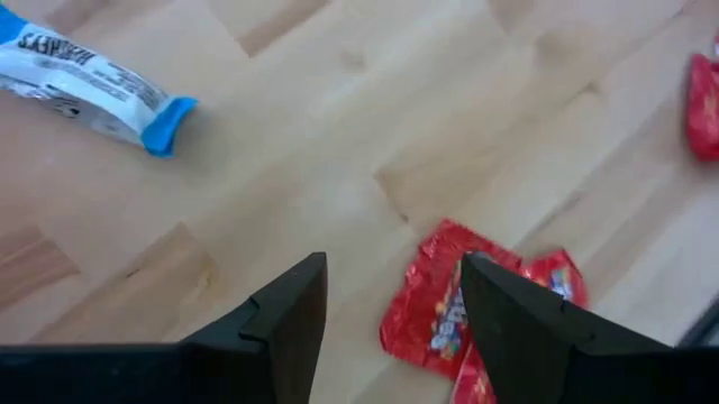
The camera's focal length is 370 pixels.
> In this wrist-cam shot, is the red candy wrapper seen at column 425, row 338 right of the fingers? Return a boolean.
true
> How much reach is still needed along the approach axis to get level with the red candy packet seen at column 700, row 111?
15.7 centimetres
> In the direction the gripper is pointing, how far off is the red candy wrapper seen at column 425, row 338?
7.1 centimetres
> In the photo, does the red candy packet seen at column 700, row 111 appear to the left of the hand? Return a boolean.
false
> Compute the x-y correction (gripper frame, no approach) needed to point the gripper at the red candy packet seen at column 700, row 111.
right 21.9 centimetres / up 3.2 centimetres
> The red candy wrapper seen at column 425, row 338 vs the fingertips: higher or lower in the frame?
lower
